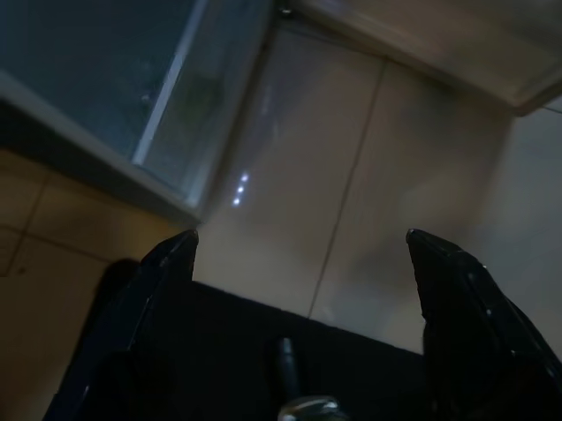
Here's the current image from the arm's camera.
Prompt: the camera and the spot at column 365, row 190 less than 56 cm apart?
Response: No.

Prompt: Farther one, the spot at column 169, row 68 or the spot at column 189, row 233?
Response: spot at column 169, row 68

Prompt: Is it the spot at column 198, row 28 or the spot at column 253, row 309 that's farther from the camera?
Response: spot at column 253, row 309

